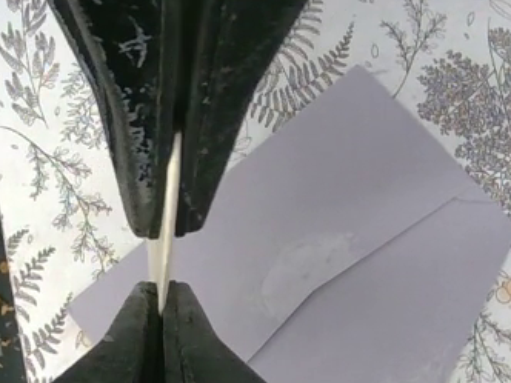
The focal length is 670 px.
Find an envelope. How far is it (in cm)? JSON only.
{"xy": [339, 262], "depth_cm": 36.5}
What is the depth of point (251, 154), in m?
0.385
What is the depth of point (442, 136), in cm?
37.5
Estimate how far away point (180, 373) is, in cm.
9.2
